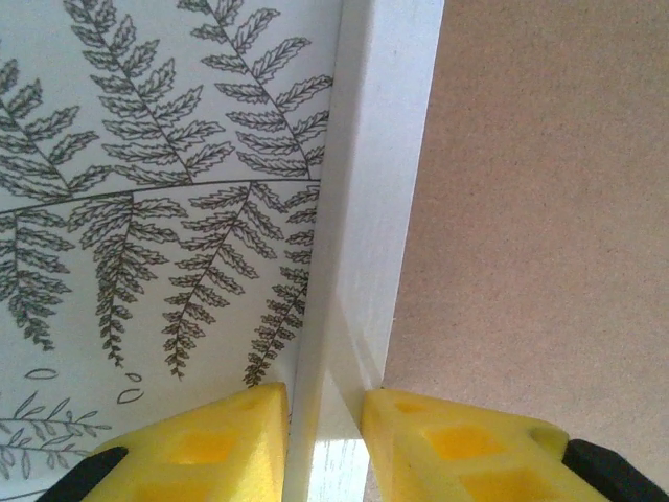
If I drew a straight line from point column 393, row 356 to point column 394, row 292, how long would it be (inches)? They're about 1.0 in apart.
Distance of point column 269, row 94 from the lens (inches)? Approximately 3.3 in.
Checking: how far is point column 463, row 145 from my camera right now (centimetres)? About 10.3 cm.
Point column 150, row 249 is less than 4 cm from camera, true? No
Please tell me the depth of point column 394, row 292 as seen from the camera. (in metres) Its depth is about 0.093 m.
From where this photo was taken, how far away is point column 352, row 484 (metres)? Depth: 0.098 m.
